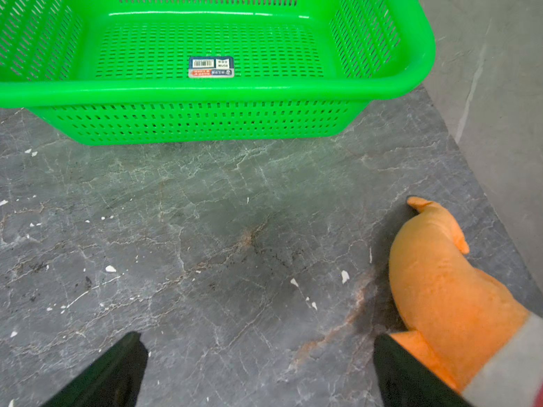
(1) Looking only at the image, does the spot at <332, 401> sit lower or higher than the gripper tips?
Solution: Lower.
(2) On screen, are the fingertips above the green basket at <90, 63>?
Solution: No.
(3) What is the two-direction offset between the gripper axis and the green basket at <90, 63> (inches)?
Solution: Left by 7.9 in / up by 4.3 in.
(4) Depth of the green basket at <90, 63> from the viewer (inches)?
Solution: About 10.7 in.
